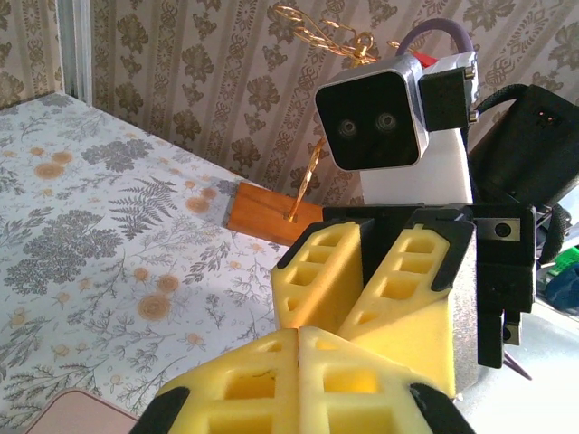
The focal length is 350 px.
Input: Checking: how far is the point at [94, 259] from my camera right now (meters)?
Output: About 0.475 meters.
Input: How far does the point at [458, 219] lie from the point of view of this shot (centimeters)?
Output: About 13.4 centimeters.
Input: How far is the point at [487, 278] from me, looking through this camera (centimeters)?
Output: About 14.9 centimeters.
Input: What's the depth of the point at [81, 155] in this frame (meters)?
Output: About 0.612 meters.
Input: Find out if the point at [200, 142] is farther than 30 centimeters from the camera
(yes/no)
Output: Yes.
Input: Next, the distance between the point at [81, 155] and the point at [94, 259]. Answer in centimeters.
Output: About 23.6 centimeters.
